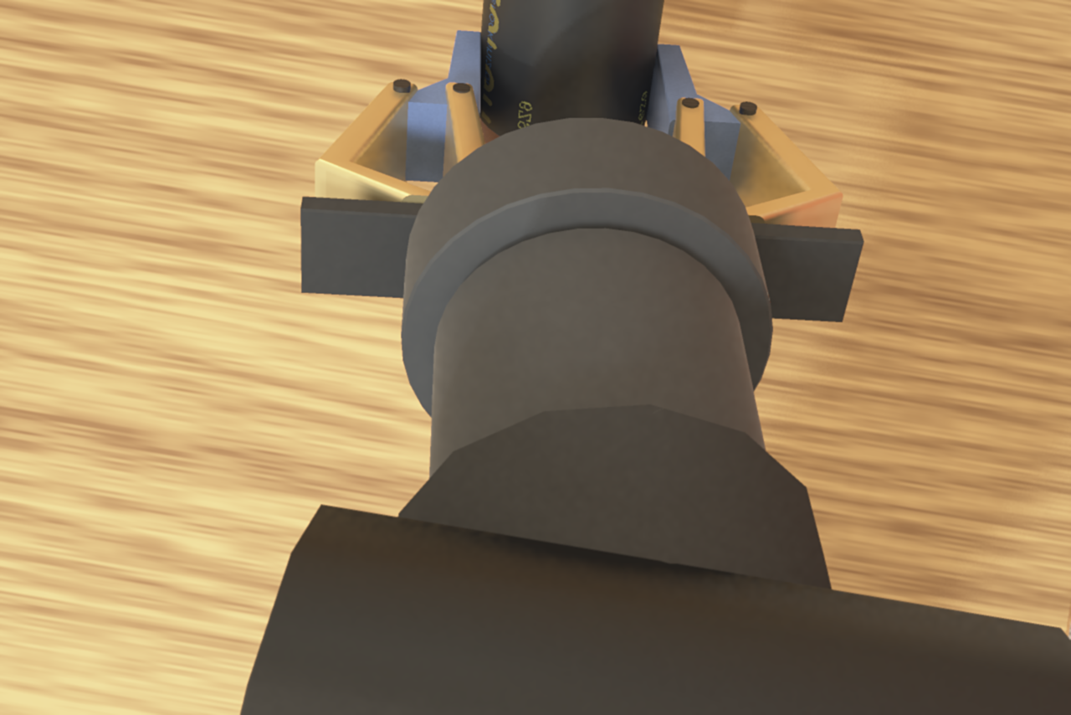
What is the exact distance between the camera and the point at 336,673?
194mm

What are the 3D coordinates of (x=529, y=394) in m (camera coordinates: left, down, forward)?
(0.001, 0.007, 0.277)

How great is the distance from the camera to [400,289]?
0.361m

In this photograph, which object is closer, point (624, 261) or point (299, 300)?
point (624, 261)

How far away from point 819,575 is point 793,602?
3.2 centimetres

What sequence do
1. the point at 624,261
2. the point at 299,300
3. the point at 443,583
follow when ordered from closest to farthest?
the point at 443,583
the point at 624,261
the point at 299,300

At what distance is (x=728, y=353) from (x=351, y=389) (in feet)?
1.044

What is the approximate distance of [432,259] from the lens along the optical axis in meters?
0.321

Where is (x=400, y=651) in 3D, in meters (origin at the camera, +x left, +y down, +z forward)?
(0.017, 0.038, 0.198)

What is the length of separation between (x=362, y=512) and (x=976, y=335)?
0.419m

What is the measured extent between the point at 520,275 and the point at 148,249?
0.332 metres

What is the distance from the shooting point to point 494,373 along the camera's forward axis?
0.287 metres

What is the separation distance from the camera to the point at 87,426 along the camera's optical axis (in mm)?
599

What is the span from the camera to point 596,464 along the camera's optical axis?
0.819 feet

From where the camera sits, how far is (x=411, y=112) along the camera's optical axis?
389 millimetres

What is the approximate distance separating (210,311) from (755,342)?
317 millimetres

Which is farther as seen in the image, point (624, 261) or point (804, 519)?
point (624, 261)

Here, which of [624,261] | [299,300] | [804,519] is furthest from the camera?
[299,300]

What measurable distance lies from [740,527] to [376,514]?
0.190ft

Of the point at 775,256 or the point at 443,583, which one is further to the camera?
the point at 775,256

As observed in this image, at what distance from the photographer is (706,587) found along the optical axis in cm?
22.4

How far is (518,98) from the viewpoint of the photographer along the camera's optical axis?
411mm

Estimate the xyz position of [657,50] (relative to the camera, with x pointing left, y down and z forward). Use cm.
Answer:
(-3.3, -8.4, 42.2)
